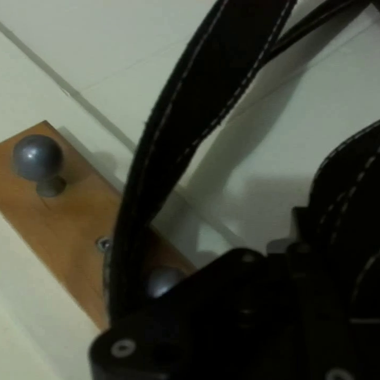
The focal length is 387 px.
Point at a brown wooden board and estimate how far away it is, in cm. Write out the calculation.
Position in the image: (64, 226)
Edges: (30, 248), (108, 181)
Size in pixels = √((108 − 30)² + (248 − 181)²) = 103 px
Physical size ≈ 4.4 cm
Depth = focal length × physical size / size in pixels = 387 × 4.4 / 103 = 16.5 cm
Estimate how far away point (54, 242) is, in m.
0.17
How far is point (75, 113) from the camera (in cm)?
22.7
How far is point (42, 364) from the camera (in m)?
0.17
